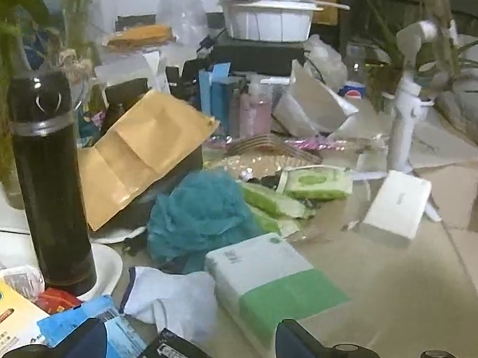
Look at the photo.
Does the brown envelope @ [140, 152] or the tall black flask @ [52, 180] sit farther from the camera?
The brown envelope
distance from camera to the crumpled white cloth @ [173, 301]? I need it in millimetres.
373 mm
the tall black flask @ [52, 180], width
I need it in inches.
2.4 in
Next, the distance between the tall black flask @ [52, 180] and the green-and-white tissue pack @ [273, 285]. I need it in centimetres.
23.4 cm
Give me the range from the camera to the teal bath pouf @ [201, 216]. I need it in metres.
0.438 m
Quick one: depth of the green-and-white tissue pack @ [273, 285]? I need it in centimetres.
37.8 cm
